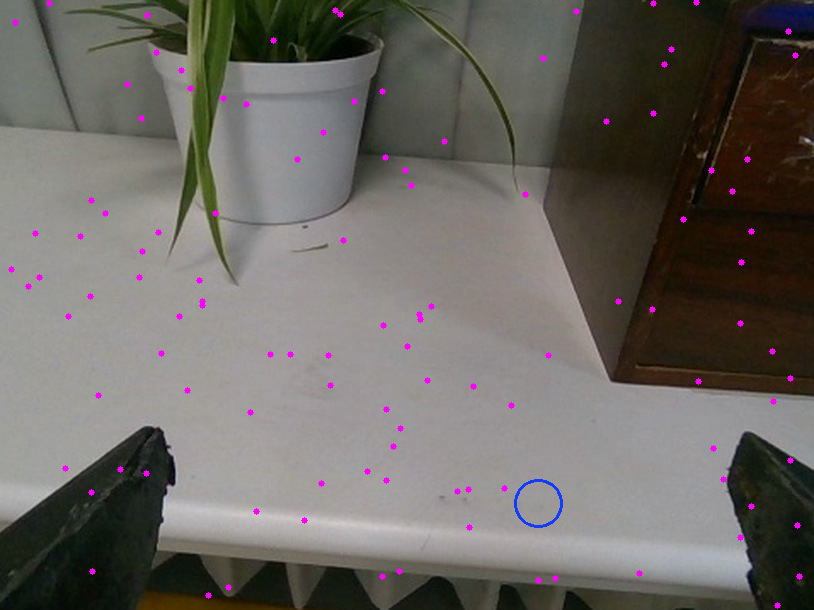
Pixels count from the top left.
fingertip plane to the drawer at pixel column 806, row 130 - 9 inches.
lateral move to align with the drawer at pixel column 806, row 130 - 7 inches to the right.
